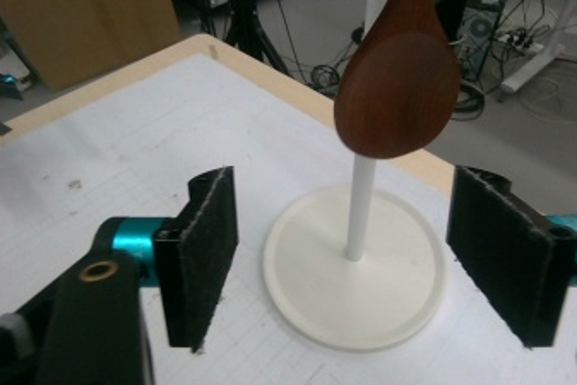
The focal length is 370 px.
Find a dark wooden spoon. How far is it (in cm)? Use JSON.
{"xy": [401, 77], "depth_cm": 19.7}
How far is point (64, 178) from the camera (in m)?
0.546
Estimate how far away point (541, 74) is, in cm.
175.5
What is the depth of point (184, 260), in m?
0.068
